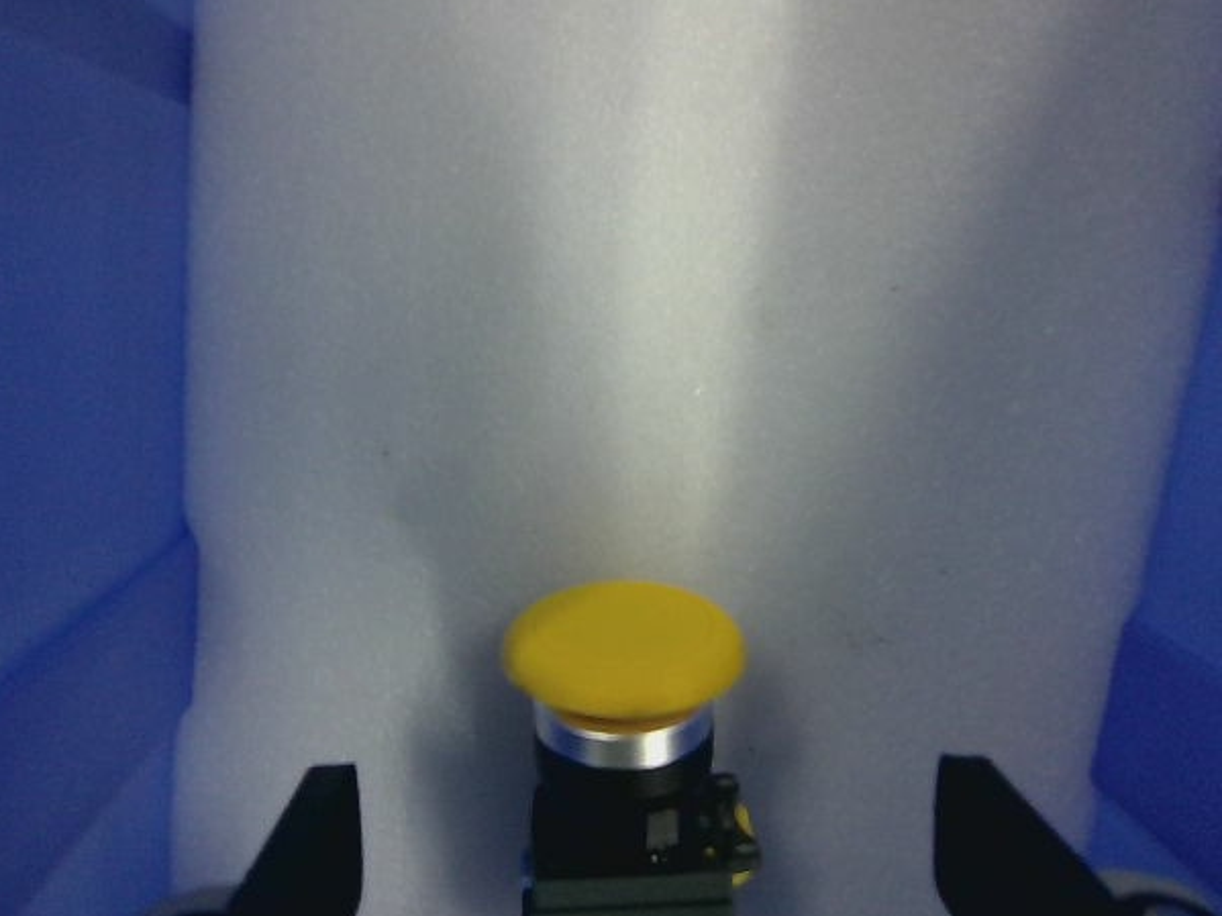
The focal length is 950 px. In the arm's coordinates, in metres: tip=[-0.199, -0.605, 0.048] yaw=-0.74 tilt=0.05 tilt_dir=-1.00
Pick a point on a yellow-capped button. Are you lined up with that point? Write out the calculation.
Yellow-capped button: pixel (621, 653)
Spot straight below the gripper: (643, 782)
Error right in the picture ≈ -0.005 m
Error up in the picture ≈ 0.024 m
Picture right, in the arm's axes = (cos(yaw), sin(yaw)) = (cos(-0.74), sin(-0.74)) = (0.738, -0.674)
Picture up, in the arm's axes = (-sin(yaw), cos(yaw)) = (0.674, 0.738)
Move = error right × picture right + error up × picture up = -0.005 × (0.738, -0.674) + 0.024 × (0.674, 0.738) = (0.012, 0.021) m
Goal = tip + move = (-0.199, -0.605) + (0.012, 0.021) = (-0.187, -0.584) m
Length of the move = √(0.012² + 0.021²) = 0.024 m
Lined up (within 0.02 m)? 0.024 ≥ 0.02, so no
